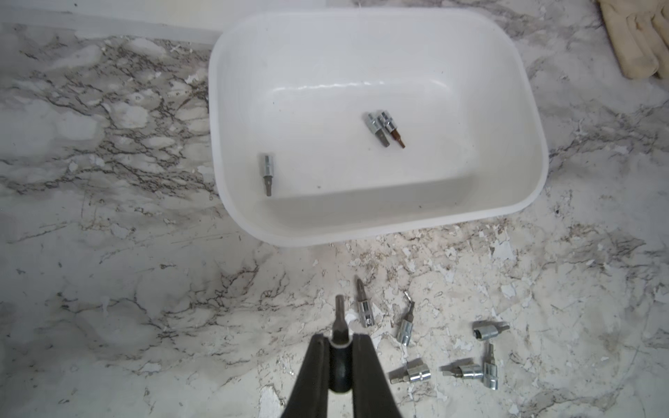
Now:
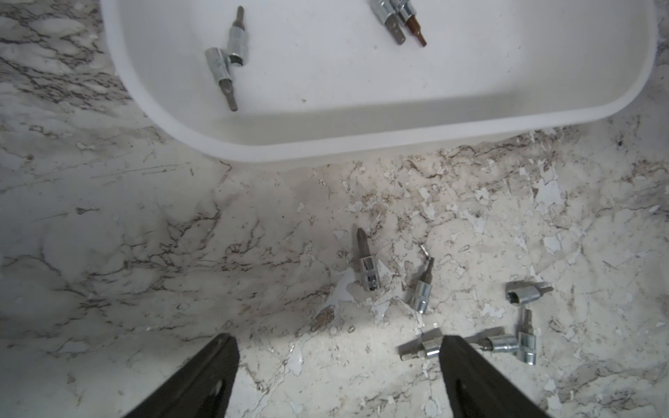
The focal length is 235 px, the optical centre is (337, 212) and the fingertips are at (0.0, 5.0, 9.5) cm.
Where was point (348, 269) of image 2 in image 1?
[349, 310]
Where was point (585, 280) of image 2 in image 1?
[537, 320]
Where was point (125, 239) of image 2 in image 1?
[191, 287]
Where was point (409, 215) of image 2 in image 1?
[395, 269]
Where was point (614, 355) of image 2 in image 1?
[567, 384]
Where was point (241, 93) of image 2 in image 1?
[276, 183]
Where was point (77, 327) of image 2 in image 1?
[154, 352]
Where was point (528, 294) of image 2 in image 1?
[488, 331]
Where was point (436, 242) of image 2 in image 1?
[416, 289]
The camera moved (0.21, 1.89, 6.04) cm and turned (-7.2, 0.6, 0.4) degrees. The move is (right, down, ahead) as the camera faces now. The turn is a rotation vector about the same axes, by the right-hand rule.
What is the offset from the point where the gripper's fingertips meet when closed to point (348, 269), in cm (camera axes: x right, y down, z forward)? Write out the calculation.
In image 1: (349, 310)
Lens distortion: small
With the camera's turn undone = (349, 310) rotated by (7.2, -0.6, -0.4) degrees = (347, 277)
Disparity in y = 277 - 269 = 8 px, too small to triangulate
Depth ≈ 15.4 cm
Right of the camera ≈ 0.7 cm
Down from the camera ≈ 3.5 cm
From the fingertips = (right, down, depth) - fingertips = (0.7, 3.5, 15.4) - (0.0, 5.0, 9.5) = (0.7, -1.5, 5.9) cm
Is that point where the fingertips would close? no
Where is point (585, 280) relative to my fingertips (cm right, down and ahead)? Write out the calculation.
In image 1: (537, 320)
Lens distortion: small
With the camera's turn undone = (537, 320) rotated by (7.2, -0.6, -0.4) degrees = (524, 284)
Disparity in x = 524 - 585 = -61 px
Pixels from centre = 524 - 337 = 187 px
Depth = (focal length · move right - pixels from centre · move ahead) / disparity = (235 · 0.21 - 187 · 6.04) / (-61) = (49.35 - 1129.48) / (-61) = -1080.13 / (-61) = 17.7 cm
Right of the camera ≈ 18.8 cm
Down from the camera ≈ 4.7 cm
From the fingertips = (right, down, depth) - fingertips = (18.8, 4.7, 17.7) - (0.0, 5.0, 9.5) = (18.8, -0.3, 8.2) cm
Is that point where the fingertips would close? no
